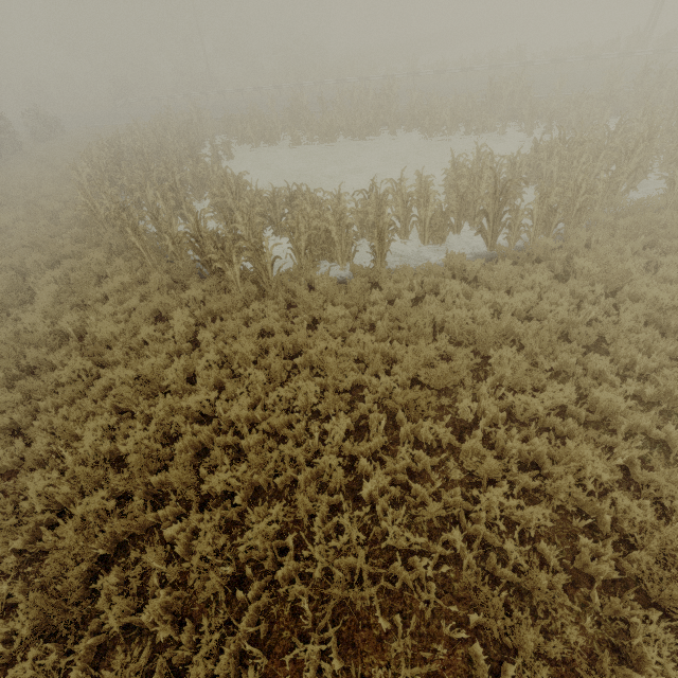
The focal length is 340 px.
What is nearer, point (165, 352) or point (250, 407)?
point (250, 407)

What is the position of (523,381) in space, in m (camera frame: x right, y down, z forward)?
(3.03, 0.70, 5.55)

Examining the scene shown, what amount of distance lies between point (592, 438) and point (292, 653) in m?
4.64

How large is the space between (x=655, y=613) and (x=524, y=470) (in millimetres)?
1770

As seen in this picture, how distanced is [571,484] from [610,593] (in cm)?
114

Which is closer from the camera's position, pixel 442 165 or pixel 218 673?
pixel 218 673

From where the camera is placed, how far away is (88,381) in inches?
276

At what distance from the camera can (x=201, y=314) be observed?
812cm

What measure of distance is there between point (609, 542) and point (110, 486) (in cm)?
669

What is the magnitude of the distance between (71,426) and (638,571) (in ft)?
27.2

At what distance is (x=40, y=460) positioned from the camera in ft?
18.4

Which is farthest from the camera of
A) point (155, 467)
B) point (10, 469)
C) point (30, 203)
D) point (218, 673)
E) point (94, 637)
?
point (30, 203)

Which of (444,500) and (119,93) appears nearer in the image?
(444,500)

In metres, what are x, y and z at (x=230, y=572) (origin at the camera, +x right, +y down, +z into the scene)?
(-1.31, 2.82, 4.10)

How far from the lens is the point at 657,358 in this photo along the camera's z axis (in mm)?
5695

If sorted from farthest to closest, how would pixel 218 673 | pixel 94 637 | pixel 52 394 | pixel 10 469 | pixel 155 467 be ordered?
pixel 52 394, pixel 10 469, pixel 155 467, pixel 94 637, pixel 218 673

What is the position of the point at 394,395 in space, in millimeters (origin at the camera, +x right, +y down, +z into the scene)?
(951, 969, 5797)

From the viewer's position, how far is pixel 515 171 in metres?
10.6

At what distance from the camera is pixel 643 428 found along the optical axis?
4.99 m

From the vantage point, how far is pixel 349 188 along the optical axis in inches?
596

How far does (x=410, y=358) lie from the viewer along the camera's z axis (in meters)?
5.98

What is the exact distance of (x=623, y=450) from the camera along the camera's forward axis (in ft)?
14.9

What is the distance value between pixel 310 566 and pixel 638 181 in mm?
14208
